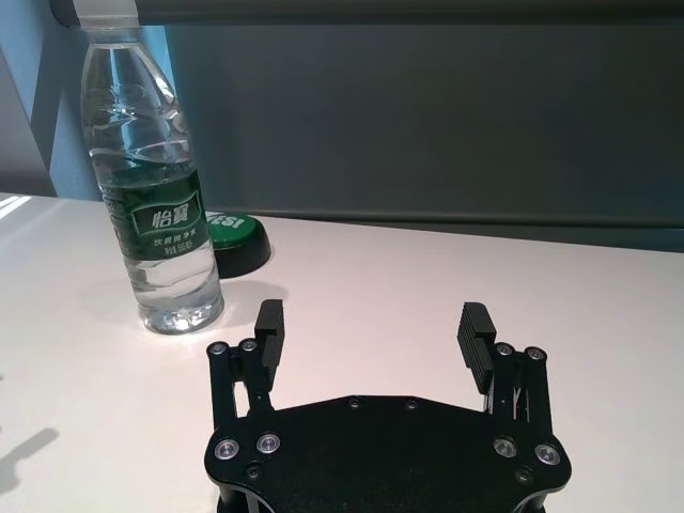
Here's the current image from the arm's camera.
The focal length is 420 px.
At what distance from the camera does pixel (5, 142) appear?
about 0.58 m
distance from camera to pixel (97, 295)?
about 0.36 m
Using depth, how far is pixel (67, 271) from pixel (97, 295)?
about 0.06 m
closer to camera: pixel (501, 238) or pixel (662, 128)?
pixel (501, 238)
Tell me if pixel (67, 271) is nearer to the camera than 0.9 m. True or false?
true
